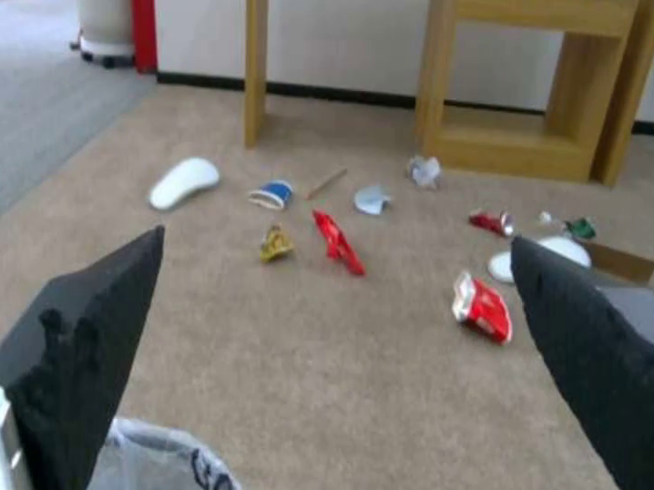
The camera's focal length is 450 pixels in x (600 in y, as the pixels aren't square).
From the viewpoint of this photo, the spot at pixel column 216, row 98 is 2.06 m away.
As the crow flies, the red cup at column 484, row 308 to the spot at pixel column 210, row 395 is 0.57 m.
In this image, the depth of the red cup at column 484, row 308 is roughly 0.94 m.
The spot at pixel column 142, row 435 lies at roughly 0.40 m from the camera.
